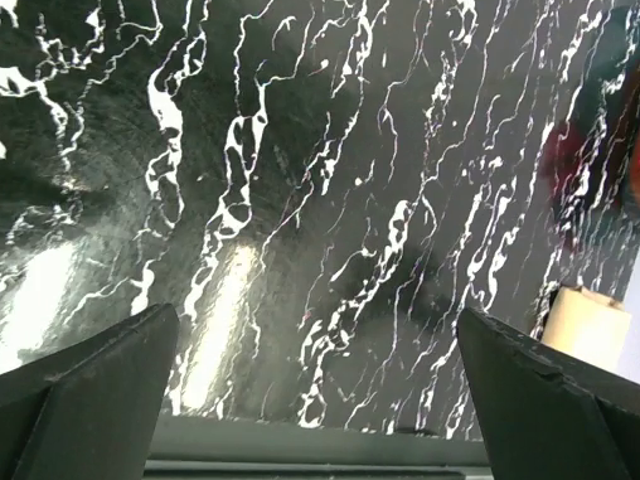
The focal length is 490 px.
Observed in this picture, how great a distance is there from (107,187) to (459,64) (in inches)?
12.54

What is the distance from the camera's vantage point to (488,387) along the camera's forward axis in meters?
0.125

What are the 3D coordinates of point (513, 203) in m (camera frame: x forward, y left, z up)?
(0.530, -0.209, 0.039)

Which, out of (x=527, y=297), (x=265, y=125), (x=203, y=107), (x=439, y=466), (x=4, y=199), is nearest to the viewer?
(x=4, y=199)

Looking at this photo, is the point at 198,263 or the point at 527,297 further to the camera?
the point at 527,297

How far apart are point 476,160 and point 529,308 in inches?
8.79

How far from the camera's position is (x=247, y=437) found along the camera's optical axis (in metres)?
0.358

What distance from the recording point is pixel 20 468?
0.072 meters

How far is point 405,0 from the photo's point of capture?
15.16 inches

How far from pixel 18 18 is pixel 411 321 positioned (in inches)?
14.31

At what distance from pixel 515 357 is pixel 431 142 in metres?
0.346

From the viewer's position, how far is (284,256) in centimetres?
35.1

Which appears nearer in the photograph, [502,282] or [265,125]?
[265,125]

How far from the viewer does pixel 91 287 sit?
27.2 cm

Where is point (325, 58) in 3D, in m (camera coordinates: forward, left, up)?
(0.346, -0.004, 0.127)

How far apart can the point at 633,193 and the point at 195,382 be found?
0.688 meters

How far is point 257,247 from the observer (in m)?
0.336

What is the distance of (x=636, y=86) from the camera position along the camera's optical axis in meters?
0.685

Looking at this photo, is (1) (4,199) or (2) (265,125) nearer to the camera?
(1) (4,199)

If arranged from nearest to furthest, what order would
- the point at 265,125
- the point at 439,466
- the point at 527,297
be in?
the point at 265,125 < the point at 439,466 < the point at 527,297

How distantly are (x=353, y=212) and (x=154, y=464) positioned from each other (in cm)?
22.6

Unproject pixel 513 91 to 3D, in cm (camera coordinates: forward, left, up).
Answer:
(49.7, -19.6, 15.0)

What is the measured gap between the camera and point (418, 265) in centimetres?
44.6
